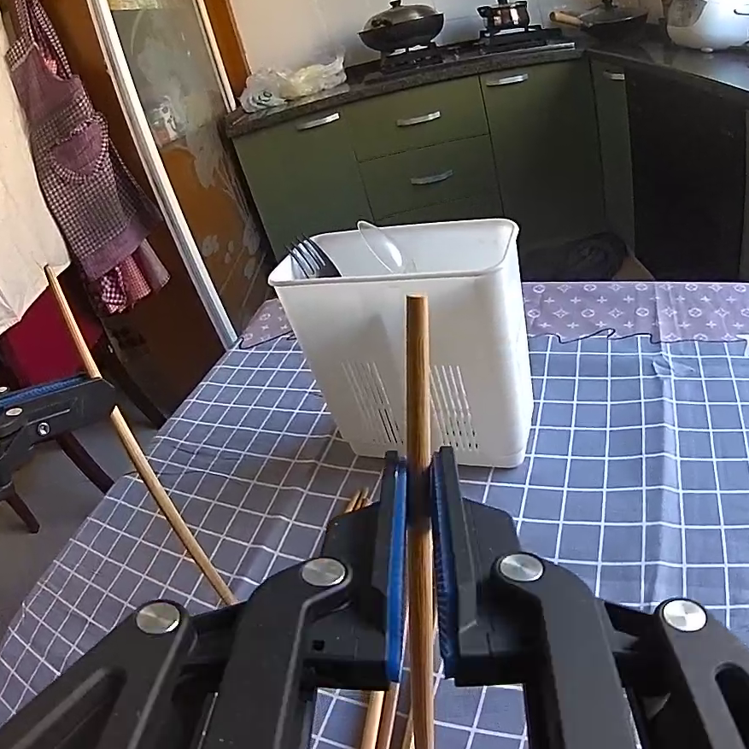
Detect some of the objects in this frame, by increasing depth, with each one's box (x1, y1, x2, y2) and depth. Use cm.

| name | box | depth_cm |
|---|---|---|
| white plastic basket | [269, 219, 533, 468] | 30.9 |
| clear plastic spoon | [357, 220, 415, 274] | 32.9 |
| black fork | [290, 236, 340, 278] | 34.2 |
| small cooking pot | [359, 0, 445, 54] | 161.6 |
| white plastic bag | [240, 52, 345, 112] | 178.4 |

